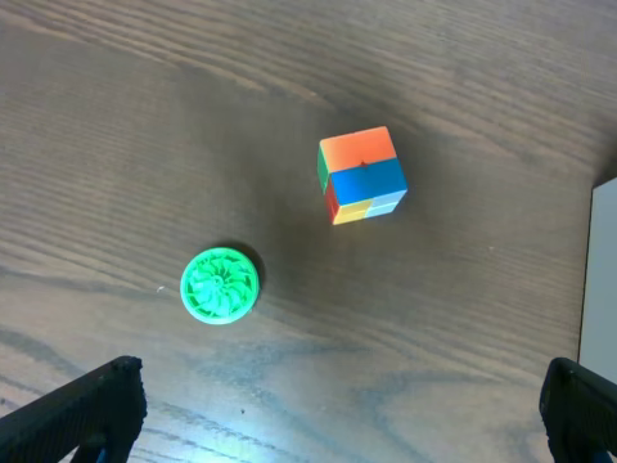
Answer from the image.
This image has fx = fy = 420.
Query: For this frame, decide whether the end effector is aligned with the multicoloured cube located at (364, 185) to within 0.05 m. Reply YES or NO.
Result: YES
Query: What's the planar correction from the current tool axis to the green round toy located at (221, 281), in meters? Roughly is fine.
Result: Left 0.08 m and down 0.08 m
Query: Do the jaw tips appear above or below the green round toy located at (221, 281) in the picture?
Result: Below
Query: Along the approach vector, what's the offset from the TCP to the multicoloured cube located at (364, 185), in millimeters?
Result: 195 mm
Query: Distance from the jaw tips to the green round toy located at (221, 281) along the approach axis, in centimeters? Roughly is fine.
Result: 17 cm
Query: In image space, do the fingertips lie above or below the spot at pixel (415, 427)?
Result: Above
